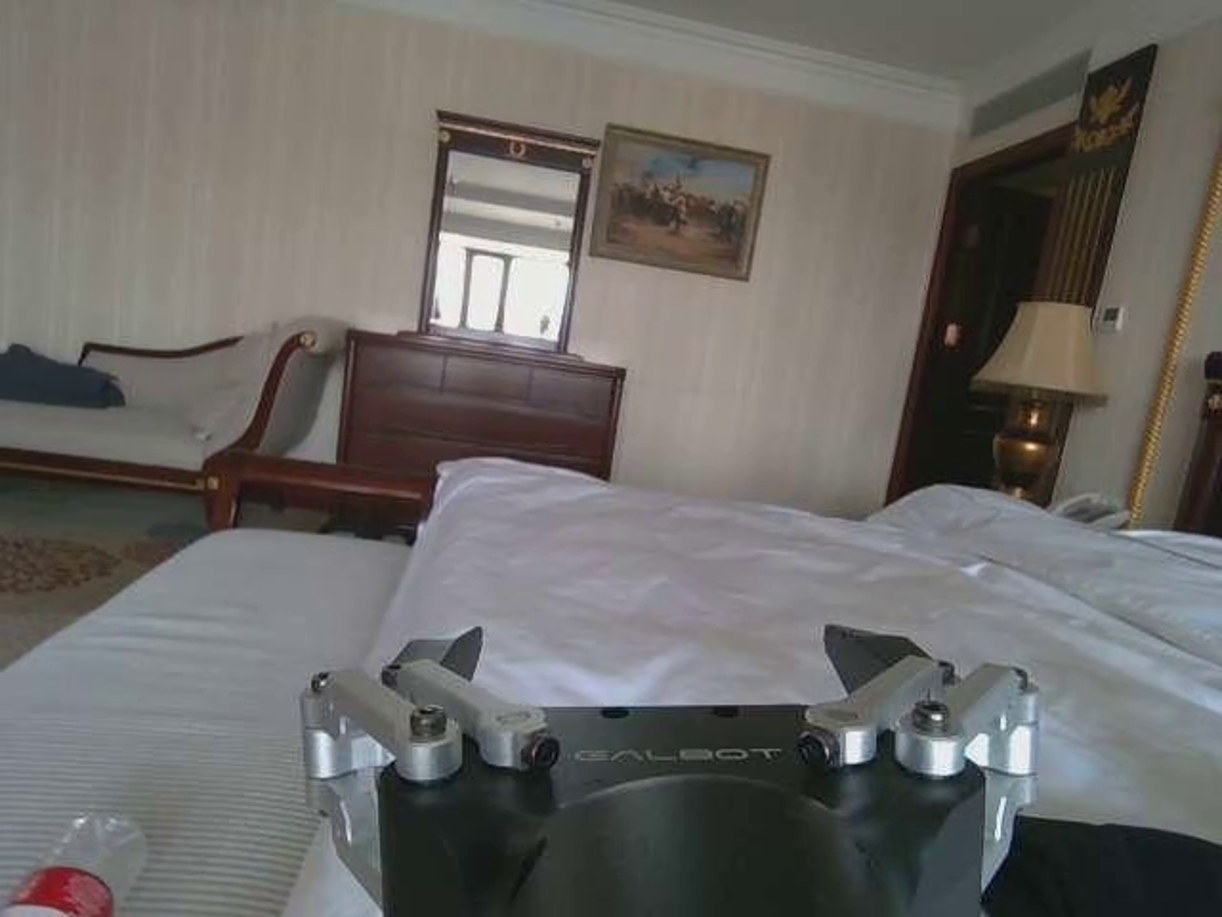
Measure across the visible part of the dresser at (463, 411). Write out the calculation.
Actual span ≈ 113.3 cm
Edges: (344, 396), (615, 430)
Apparent span = √((615 - 344)² + (430 - 396)²) = 273 px
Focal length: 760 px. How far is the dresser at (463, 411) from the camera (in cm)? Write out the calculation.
Depth = focal length × actual span / apparent span = 760 × 113.3 / 273 = 315.4 cm
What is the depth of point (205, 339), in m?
3.40
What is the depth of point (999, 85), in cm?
344.6
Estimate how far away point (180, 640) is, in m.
1.01
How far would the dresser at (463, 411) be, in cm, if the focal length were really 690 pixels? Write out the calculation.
Depth = focal length × actual span / apparent span = 690 × 113.3 / 273 = 286.4 cm
